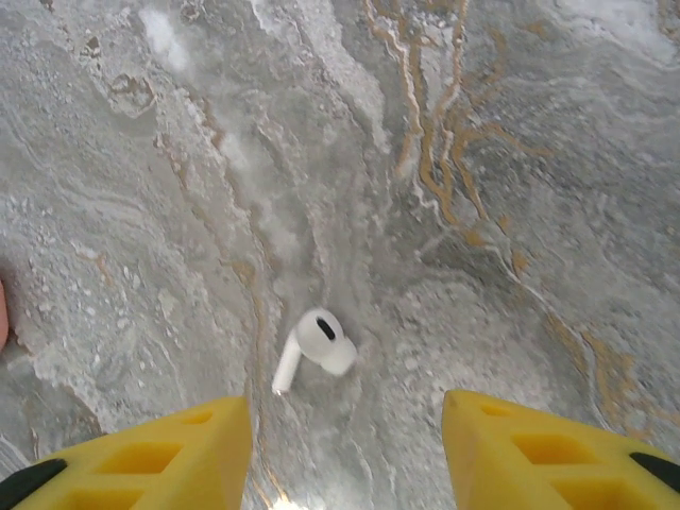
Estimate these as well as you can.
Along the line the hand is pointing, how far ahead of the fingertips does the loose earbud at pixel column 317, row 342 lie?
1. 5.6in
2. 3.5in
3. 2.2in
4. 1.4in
4

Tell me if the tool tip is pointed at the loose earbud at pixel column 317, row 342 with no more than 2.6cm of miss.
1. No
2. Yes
2

